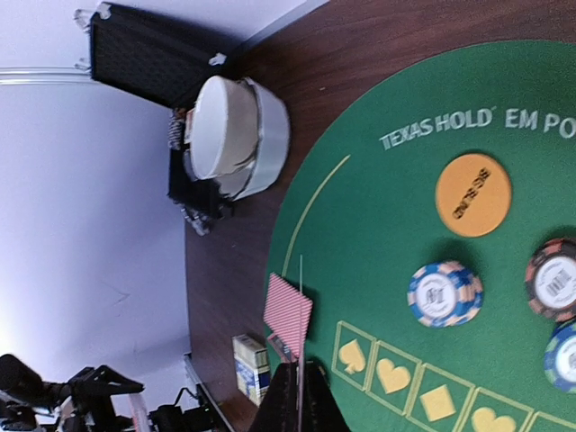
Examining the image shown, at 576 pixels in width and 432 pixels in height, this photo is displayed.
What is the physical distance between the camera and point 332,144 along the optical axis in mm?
263

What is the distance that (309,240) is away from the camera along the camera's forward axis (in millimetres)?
295

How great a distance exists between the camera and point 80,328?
602 mm

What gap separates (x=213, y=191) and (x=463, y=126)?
337 millimetres

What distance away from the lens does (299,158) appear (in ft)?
1.008

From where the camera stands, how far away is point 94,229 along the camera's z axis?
0.598 metres

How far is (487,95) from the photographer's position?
0.148m

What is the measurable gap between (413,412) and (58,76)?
805 millimetres

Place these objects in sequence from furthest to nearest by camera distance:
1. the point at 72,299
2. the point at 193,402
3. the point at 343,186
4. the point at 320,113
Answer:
the point at 193,402, the point at 72,299, the point at 320,113, the point at 343,186

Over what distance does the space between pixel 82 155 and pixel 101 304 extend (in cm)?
36.0

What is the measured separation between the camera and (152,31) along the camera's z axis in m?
0.325

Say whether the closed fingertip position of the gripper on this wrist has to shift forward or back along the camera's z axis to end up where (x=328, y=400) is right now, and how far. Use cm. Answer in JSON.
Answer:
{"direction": "back", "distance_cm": 2.4}

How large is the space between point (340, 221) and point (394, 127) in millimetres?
92

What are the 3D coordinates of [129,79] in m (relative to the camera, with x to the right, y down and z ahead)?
(-0.325, -0.266, 0.508)

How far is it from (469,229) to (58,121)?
2.422 ft

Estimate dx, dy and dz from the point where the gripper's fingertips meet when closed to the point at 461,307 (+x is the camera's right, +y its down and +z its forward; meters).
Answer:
(0.096, 0.000, 0.060)

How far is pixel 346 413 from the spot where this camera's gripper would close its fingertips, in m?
0.218

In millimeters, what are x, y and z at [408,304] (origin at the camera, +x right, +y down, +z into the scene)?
(83, 65, 202)

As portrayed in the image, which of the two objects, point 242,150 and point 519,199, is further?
point 242,150

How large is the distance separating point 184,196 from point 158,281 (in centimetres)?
27.7

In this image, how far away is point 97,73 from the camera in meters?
0.483

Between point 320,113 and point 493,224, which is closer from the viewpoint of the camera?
point 493,224

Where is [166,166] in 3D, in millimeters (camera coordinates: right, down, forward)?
(-298, -110, 673)

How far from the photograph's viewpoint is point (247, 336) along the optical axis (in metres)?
0.419

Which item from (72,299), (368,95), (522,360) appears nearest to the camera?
(522,360)

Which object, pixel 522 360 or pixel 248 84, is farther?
pixel 248 84

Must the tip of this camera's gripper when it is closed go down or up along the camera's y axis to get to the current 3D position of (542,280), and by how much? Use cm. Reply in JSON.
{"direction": "up", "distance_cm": 2.0}
